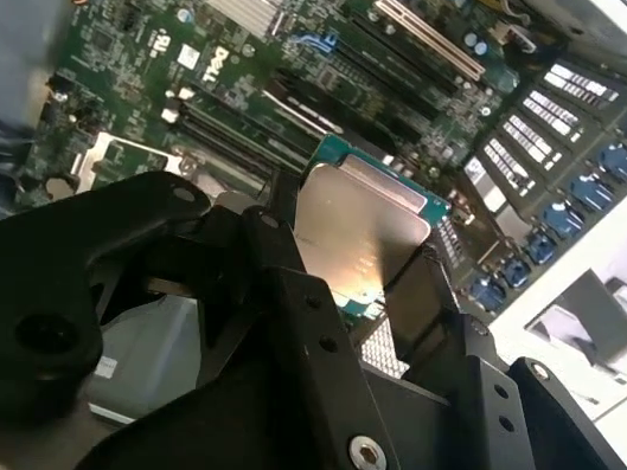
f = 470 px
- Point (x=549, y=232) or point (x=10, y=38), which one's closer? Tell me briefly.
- Point (x=549, y=232) is nearer.
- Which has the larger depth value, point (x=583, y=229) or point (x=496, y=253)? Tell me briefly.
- point (x=496, y=253)
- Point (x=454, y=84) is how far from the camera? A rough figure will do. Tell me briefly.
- The camera is 33 cm from point (x=454, y=84).
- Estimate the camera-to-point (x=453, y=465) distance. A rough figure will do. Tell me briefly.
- 7 cm.
